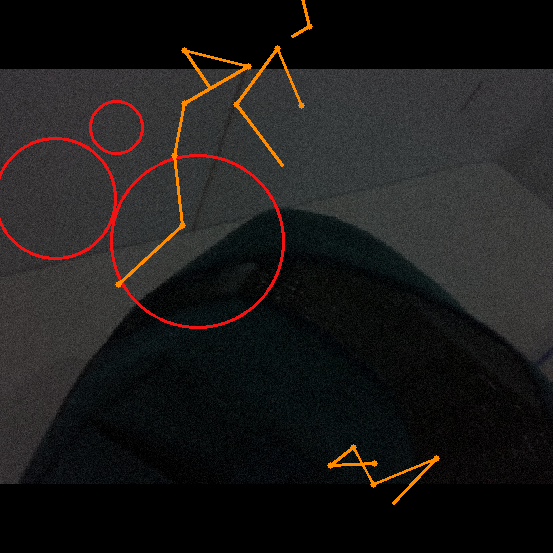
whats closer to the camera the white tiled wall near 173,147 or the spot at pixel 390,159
the white tiled wall near 173,147
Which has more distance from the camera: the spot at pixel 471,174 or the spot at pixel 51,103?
the spot at pixel 471,174
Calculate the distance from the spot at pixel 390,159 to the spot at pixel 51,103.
43.4cm
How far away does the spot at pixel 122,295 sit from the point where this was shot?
42.5cm
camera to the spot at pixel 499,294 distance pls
62.1cm
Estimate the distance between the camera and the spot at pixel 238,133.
43.7cm
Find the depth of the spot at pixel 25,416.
33.4cm
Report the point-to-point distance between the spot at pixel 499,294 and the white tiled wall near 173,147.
42.1cm
